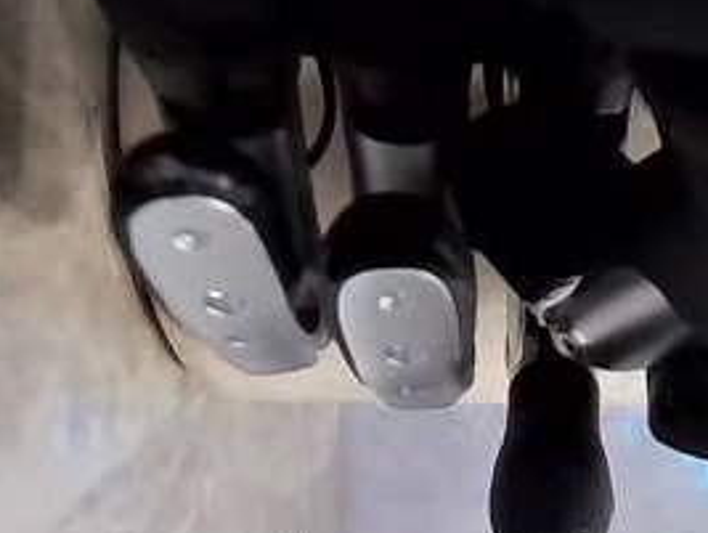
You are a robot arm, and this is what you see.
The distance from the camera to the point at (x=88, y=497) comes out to 0.093 metres.
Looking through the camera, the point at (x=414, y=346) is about 0.103 metres away.
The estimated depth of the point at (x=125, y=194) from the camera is 0.089 metres.
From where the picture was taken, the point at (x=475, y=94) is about 0.106 metres away.
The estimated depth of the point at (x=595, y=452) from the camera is 0.109 metres.
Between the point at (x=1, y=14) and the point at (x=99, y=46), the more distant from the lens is the point at (x=99, y=46).
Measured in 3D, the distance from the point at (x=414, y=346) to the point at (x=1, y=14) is 0.052 metres.
